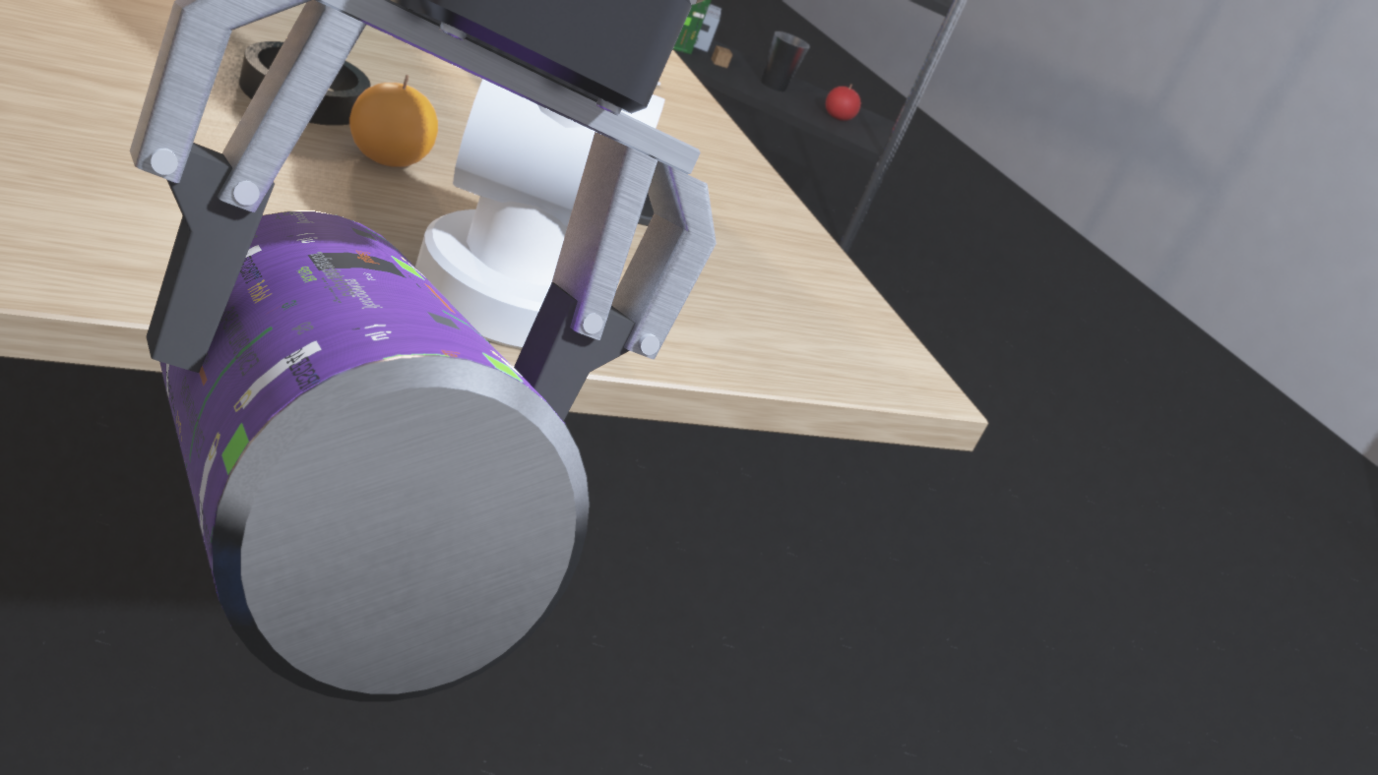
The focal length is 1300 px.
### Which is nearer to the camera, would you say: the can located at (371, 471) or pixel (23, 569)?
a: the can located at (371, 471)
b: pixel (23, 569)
a: the can located at (371, 471)

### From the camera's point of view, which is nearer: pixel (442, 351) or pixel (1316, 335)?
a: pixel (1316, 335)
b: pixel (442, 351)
b: pixel (442, 351)

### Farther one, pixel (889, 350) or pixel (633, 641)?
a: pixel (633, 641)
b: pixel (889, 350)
a: pixel (633, 641)

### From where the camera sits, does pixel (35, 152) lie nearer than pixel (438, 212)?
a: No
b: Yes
b: Yes

